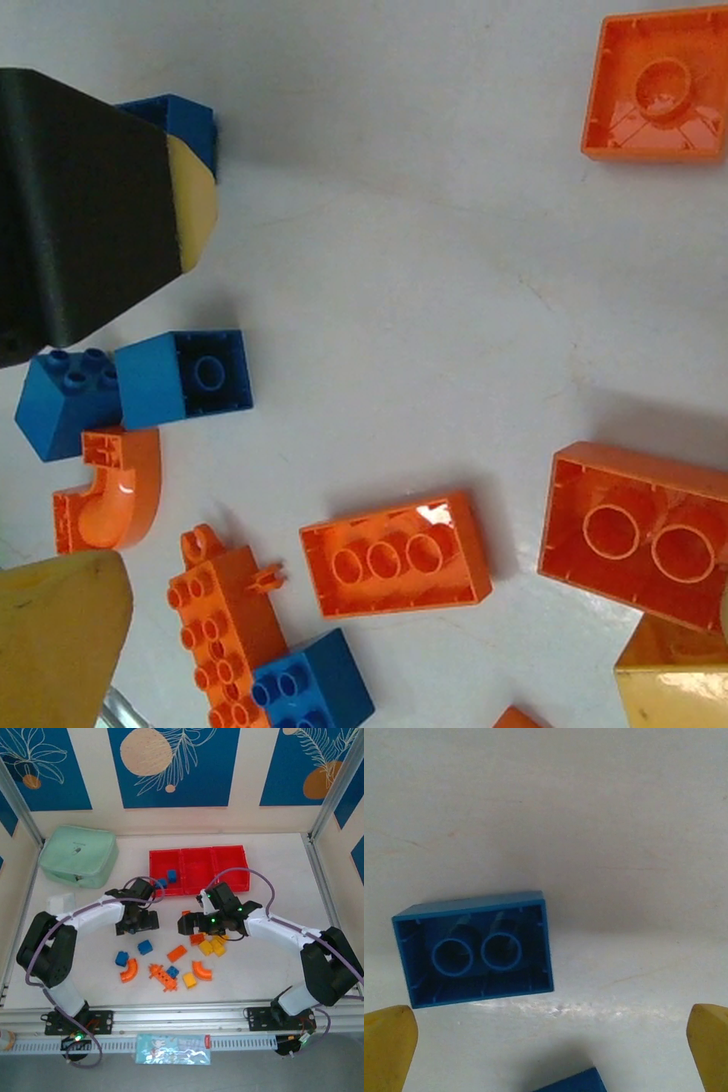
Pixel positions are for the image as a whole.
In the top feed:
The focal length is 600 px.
Is the orange brick at x=655, y=536 at a distance of less than 0.2 m from the tips of the gripper fingers?
Yes
